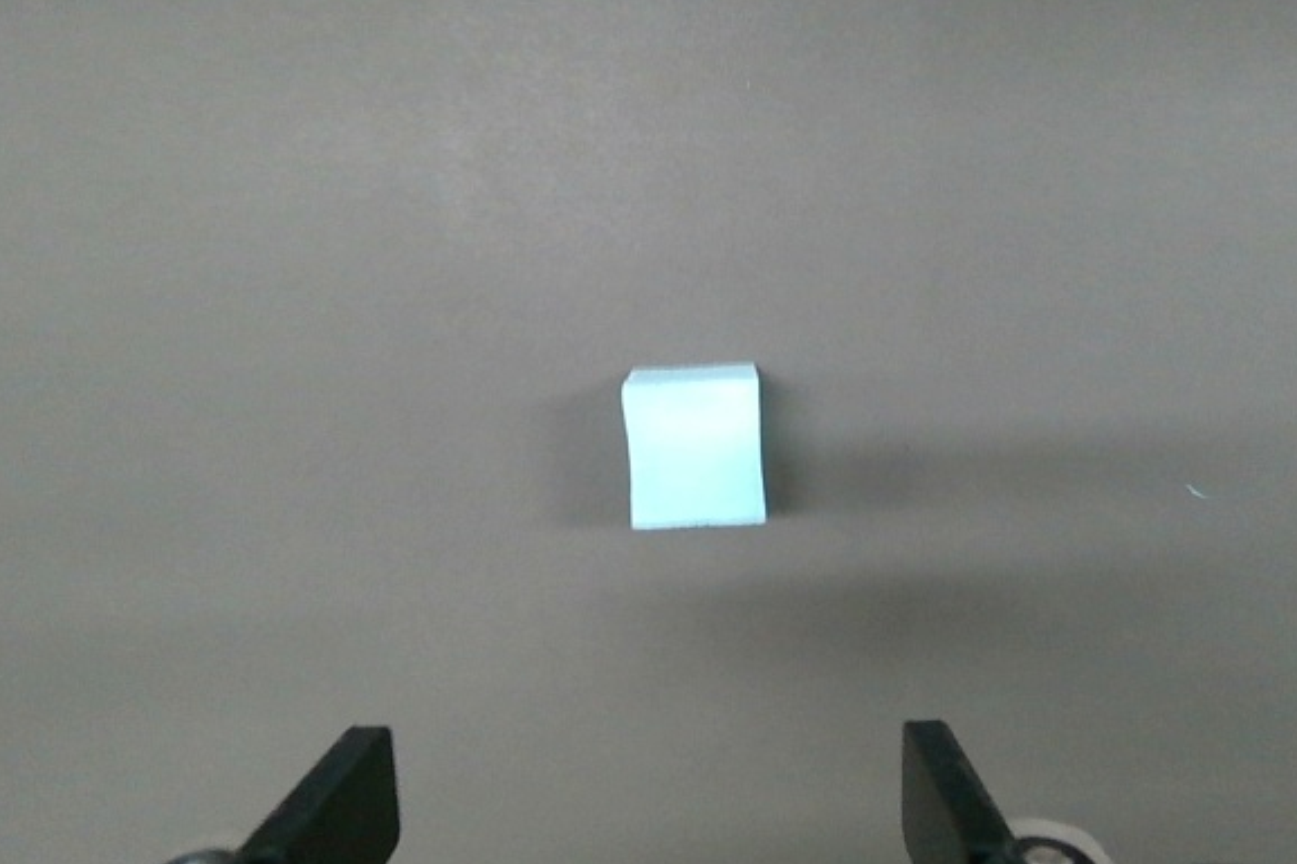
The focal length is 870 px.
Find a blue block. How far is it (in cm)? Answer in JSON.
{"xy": [692, 418], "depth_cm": 35.4}
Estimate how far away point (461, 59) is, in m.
0.383
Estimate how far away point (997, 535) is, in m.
0.419
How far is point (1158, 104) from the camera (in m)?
0.380
